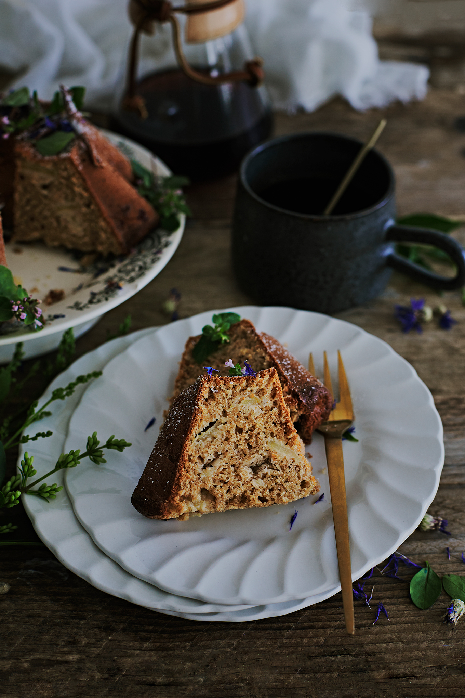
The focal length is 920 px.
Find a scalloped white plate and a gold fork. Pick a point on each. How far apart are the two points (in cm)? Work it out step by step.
Scalloped white plate: pixel (260, 532), depth ≈ 49.4 cm
Gold fork: pixel (337, 478), depth ≈ 50.7 cm
Difference across the image ≈ 5.1 cm
Depth difference = 50.7 − 49.4 = 1.3 cm
Total distance = √(difference across the image² + depth difference²) = √(5.1² + 1.3²) = 5.3 cm
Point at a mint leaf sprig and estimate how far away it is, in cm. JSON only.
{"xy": [162, 195], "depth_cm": 65.9}
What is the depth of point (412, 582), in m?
0.493
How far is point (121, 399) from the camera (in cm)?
55.6
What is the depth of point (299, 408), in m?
0.522
